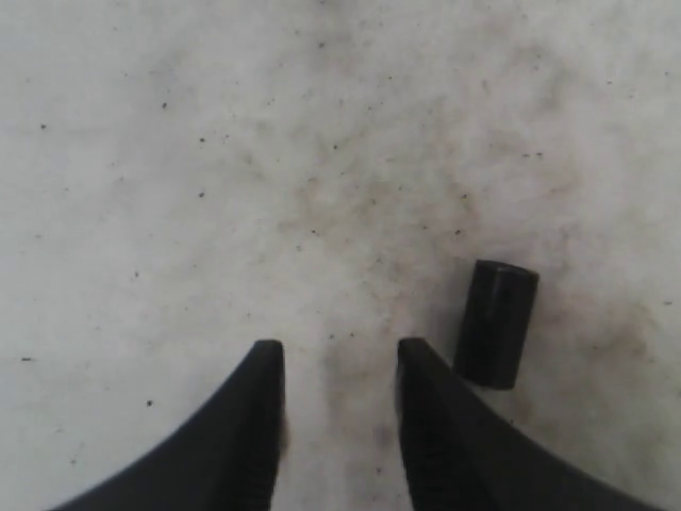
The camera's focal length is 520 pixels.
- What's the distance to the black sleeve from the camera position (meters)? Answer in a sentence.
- Relative to the camera, the black sleeve sits at a depth of 0.144 m.
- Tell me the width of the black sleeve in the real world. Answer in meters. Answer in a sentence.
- To fit around the black sleeve, the fingers should spread 0.017 m.
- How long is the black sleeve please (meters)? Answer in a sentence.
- From one end to the other, the black sleeve is roughly 0.035 m.
